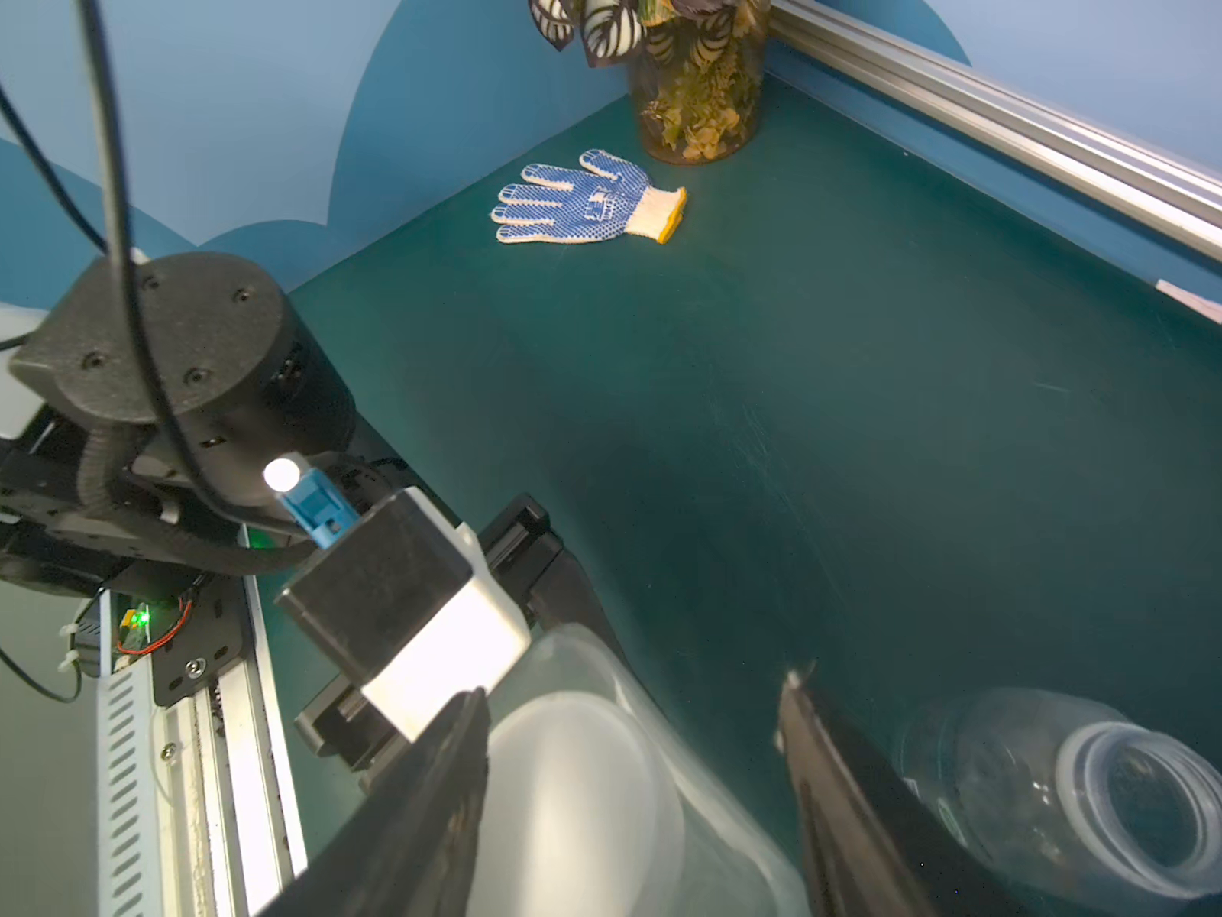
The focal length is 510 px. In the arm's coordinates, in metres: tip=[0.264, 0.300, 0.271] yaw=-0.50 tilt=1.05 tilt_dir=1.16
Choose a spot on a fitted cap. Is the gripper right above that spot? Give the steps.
Fitted cap: at (573, 787)
Where the gripper would land: (692, 770)
Gap right in the image ~ -0.009 m
Gap up in the image ~ -0.010 m
Image right, in the arm's axes = (cos(yaw), sin(yaw)) = (cos(-0.50), sin(-0.50)) = (0.878, -0.479)
Image up, in the arm's axes = (-sin(yaw), cos(yaw)) = (0.479, 0.878)
Move = gap right * image right + gap up * image up = -0.009 * (0.878, -0.479) + (-0.010) * (0.479, 0.878) = (-0.013, -0.004) m
Goal = tip + move = (0.264, 0.300) + (-0.013, -0.004) = (0.251, 0.296) m
Length of the move = sqrt((-0.013)**2 + (-0.004)**2) = 0.014 m
Lined up (within 0.02 m)? 0.014 < 0.02, so yes
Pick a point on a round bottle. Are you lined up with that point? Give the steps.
Round bottle: at (1081, 793)
Where the gripper would land: (692, 770)
Gap right in the image ~ 0.127 m
Gap up in the image ~ -0.010 m
Image right, in the arm's axes = (cos(yaw), sin(yaw)) = (cos(-0.50), sin(-0.50)) = (0.878, -0.479)
Image up, in the arm's axes = (-sin(yaw), cos(yaw)) = (0.479, 0.878)
Move = gap right * image right + gap up * image up = 0.127 * (0.878, -0.479) + (-0.010) * (0.479, 0.878) = (0.107, -0.070) m
Goal = tip + move = (0.264, 0.300) + (0.107, -0.070) = (0.371, 0.230) m
Length of the move = sqrt(0.107**2 + (-0.070)**2) = 0.128 m
Lined up (within 0.02 m)? 0.128 >= 0.02, so no
